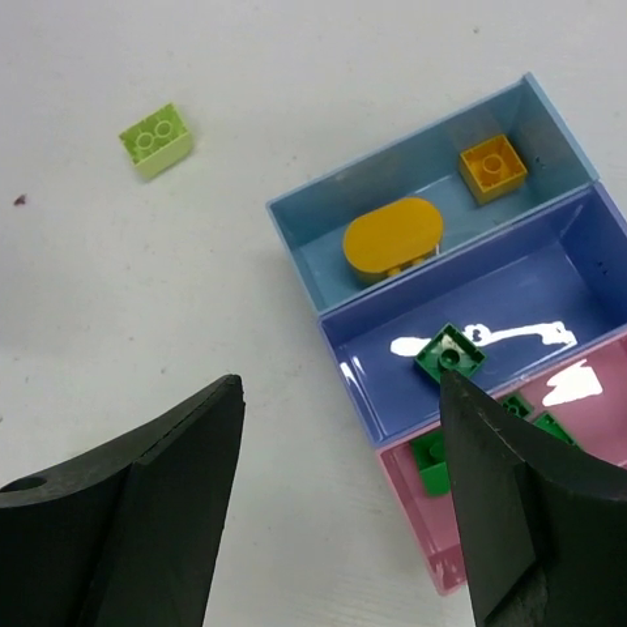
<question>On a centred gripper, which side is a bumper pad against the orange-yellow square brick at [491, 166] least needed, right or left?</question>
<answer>left</answer>
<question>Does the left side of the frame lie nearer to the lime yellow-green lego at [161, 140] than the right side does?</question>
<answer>yes</answer>
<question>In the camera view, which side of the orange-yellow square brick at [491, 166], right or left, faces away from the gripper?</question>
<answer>right</answer>
